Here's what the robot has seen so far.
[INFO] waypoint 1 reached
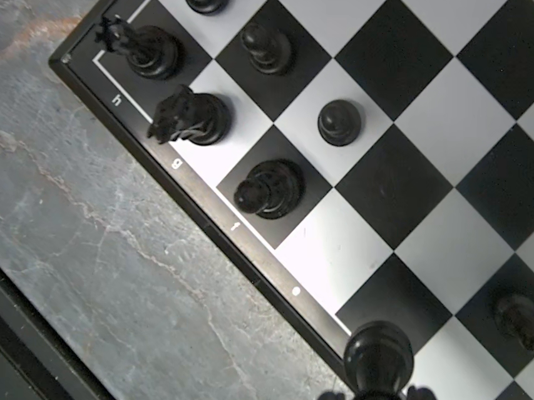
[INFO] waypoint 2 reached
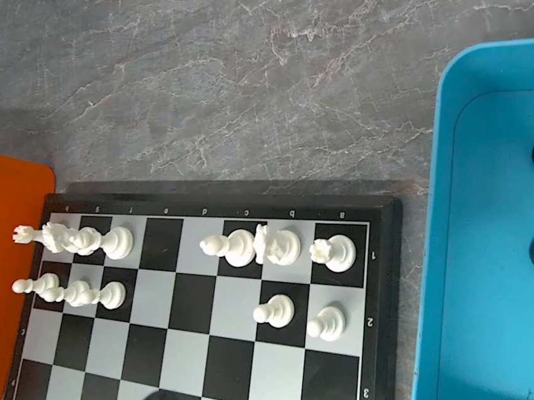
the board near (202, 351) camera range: 11in
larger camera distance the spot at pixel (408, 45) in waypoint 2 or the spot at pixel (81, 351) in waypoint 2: the spot at pixel (81, 351) in waypoint 2
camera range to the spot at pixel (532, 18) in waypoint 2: 8in
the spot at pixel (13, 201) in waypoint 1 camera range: 8in
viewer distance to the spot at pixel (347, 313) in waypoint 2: 9in
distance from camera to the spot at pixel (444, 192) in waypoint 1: 6in
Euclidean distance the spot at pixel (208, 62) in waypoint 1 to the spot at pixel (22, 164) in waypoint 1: 4in
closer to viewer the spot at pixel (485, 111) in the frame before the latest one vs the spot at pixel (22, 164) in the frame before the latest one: the spot at pixel (485, 111) in the frame before the latest one
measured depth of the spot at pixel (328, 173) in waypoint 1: 6in
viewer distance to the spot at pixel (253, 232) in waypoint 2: 10in
